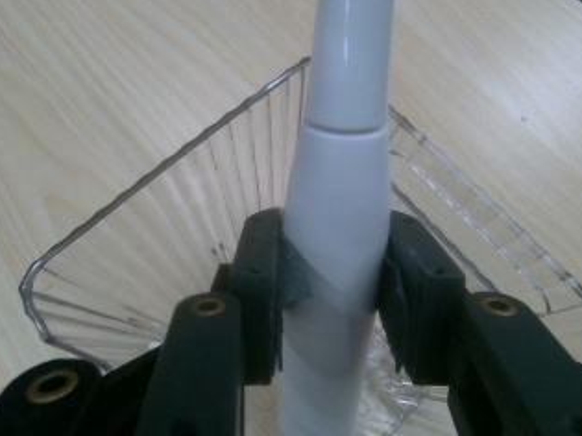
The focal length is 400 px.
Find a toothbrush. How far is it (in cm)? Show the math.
Position in the image: (337, 211)
Endpoints: (285, 213), (389, 215)
Size in pixels = √((389 − 285)² + (215 − 213)²) = 104 px
Real size ≈ 2.2 cm
Distance = focal length × real size ÷ size in pixels = 400 × 2.2 ÷ 104 = 8.5 cm
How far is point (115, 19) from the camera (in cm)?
24.3
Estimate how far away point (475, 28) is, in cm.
26.1
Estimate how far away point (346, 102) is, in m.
0.07
